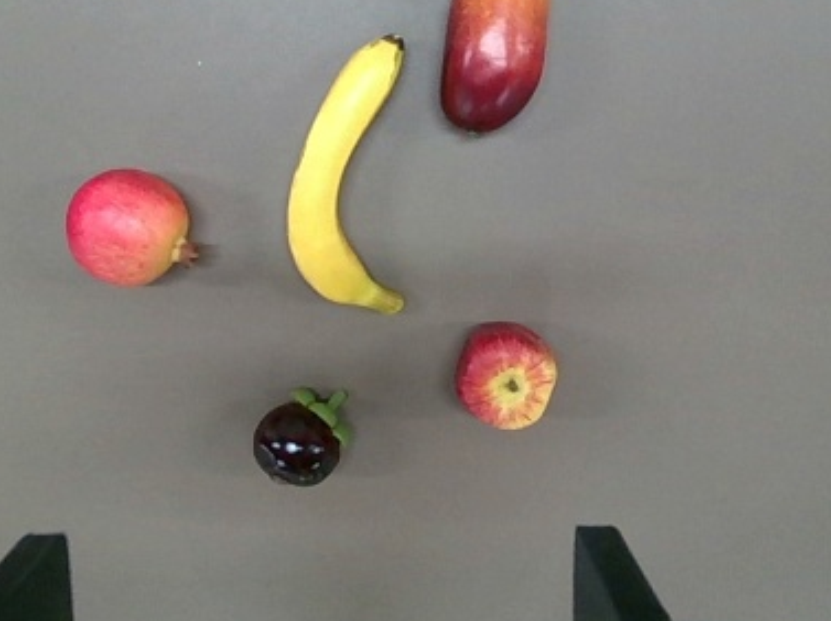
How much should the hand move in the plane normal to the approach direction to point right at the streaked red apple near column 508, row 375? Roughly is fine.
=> Right: 9 cm, then down: 7 cm
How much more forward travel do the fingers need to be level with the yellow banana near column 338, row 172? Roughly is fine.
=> 41 cm
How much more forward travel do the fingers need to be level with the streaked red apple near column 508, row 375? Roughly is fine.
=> 39 cm
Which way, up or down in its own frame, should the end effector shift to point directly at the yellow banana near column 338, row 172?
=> Up
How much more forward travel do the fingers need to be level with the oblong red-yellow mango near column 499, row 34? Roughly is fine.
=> 38 cm
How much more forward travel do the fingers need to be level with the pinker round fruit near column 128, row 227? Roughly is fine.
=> 38 cm
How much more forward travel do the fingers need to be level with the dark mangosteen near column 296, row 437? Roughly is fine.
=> 40 cm
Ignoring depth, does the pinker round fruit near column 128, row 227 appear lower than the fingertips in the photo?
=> Nope
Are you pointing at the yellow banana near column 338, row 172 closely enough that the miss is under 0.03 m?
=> Nope
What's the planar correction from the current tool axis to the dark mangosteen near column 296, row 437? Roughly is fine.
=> Left: 5 cm, then down: 11 cm
